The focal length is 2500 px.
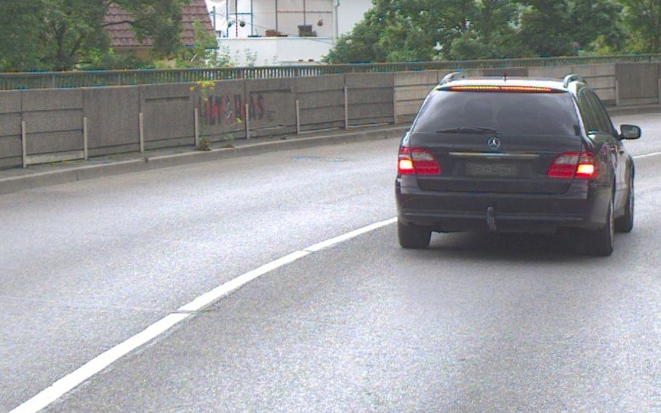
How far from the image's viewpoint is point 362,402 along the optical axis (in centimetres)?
1182

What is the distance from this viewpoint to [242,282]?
17.9 metres

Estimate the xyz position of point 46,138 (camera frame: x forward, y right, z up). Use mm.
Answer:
(28755, -3274, 781)

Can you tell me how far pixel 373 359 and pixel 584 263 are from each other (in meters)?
6.77

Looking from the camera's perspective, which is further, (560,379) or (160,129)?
(160,129)

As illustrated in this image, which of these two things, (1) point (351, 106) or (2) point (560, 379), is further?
(1) point (351, 106)

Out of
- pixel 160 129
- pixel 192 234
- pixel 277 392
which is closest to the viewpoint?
pixel 277 392

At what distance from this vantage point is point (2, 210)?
24.4 metres

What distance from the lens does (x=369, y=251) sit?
68.4 ft

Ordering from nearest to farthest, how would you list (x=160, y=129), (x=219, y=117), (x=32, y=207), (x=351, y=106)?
(x=32, y=207), (x=160, y=129), (x=219, y=117), (x=351, y=106)

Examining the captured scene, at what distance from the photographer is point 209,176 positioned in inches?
1197

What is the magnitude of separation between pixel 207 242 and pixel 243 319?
603 centimetres

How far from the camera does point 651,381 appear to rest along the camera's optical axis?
42.3ft

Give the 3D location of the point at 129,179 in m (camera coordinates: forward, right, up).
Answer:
(29.53, -2.37, 0.31)

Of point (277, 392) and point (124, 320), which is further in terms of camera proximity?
point (124, 320)

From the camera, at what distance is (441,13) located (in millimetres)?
64623

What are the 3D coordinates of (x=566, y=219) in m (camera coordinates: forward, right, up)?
(19.65, 1.85, -0.10)

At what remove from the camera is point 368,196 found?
2799cm

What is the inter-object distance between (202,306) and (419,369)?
3119 millimetres

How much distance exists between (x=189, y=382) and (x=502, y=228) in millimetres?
7898

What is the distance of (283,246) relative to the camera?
68.6 ft

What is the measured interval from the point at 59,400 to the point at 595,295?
6616 mm

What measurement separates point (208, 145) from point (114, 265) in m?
15.6
